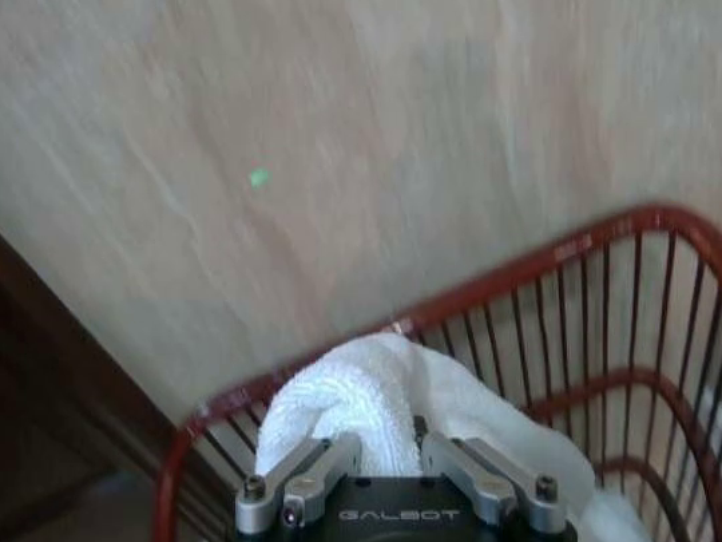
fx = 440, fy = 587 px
Query: distance from camera to the spot at pixel (530, 349)? Use a full sentence.
Result: The estimated depth of the spot at pixel (530, 349) from the camera is 33.9 cm.
Query: Please report the distance between the lens and the spot at pixel (588, 327). Use a full sentence.
Result: From where the picture was taken, the spot at pixel (588, 327) is about 32.4 cm away.
Query: From where the camera stands, is the spot at pixel (559, 386) or the spot at pixel (333, 499) closer? Use a full sentence.
Result: Out of the spot at pixel (559, 386) and the spot at pixel (333, 499), closest to the camera is the spot at pixel (333, 499).
Query: From where this photo was taken, how far away is the spot at pixel (377, 507)? Use a full sentence.
Result: The distance from the camera to the spot at pixel (377, 507) is 12.5 cm.
Query: the depth at the spot at pixel (369, 469)? Use a full sentence.
Result: In camera coordinates, the spot at pixel (369, 469) has a depth of 15.5 cm.
Query: Tell me how far it is between the spot at pixel (369, 469) and the spot at pixel (333, 499). Use a full sentence.
Result: Between the spot at pixel (369, 469) and the spot at pixel (333, 499), the distance is 2.9 cm.
Query: From the camera, how far is the spot at pixel (503, 517)? Use a full sentence.
Result: Along the camera's viewing axis, the spot at pixel (503, 517) is 11.7 cm out.
Query: I need the actual distance from the spot at pixel (559, 386) to the spot at pixel (377, 507), not the on-screen one. Use a full sentence.
Result: The real-world distance between the spot at pixel (559, 386) and the spot at pixel (377, 507) is approximately 28.4 cm.
